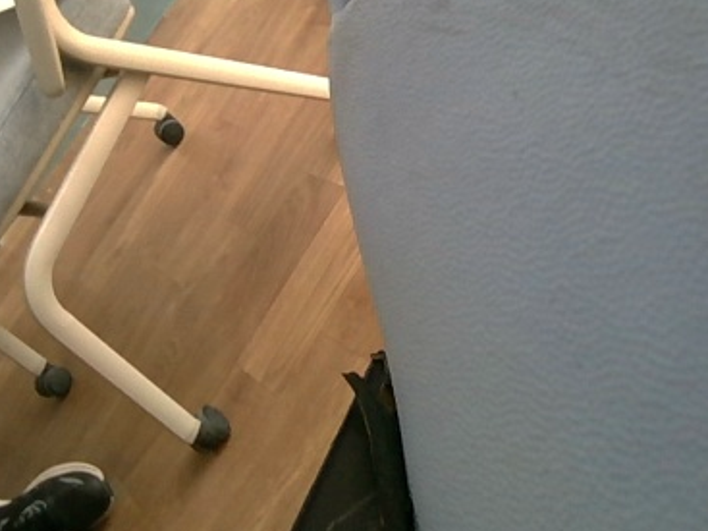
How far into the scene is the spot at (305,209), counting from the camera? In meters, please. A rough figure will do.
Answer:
1.19m
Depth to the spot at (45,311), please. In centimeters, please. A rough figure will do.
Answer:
83cm
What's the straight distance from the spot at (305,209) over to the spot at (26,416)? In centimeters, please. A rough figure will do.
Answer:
62cm
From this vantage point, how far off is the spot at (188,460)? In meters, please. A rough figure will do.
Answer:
1.06m
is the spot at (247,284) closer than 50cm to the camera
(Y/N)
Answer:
N
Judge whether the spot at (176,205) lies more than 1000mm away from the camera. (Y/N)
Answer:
Y
